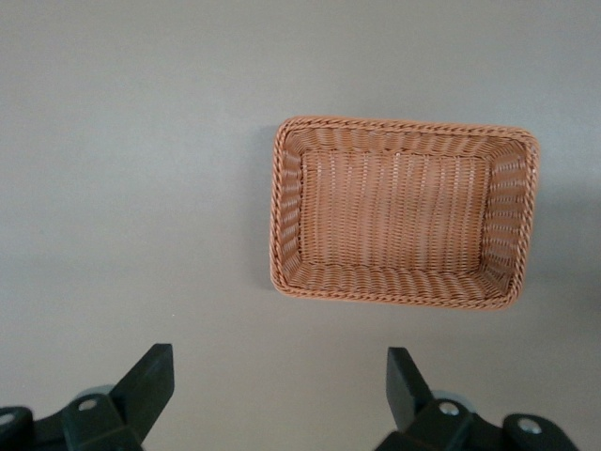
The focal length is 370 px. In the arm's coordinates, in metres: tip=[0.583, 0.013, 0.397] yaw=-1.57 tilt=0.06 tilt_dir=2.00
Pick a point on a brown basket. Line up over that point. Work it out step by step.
Brown basket: at (397, 211)
Spot straight below the gripper: (310, 241)
Error right in the image ≈ 0.132 m
Error up in the image ≈ 0.043 m
Image right, in the arm's axes = (cos(yaw), sin(yaw)) = (cos(-1.57), sin(-1.57)) = (0.001, -1.000)
Image up, in the arm's axes = (-sin(yaw), cos(yaw)) = (1.000, 0.001)
Move = error right × image right + error up × image up = 0.132 × (0.001, -1.000) + 0.043 × (1.000, 0.001) = (0.043, -0.132) m
New position = tip + move = (0.583, 0.013) + (0.043, -0.132) = (0.626, -0.119) m
Length of the move = √(0.043² + (-0.132)²) = 0.139 m
Lined up to begin with (within 0.02 m)? 0.139 ≥ 0.02, so no
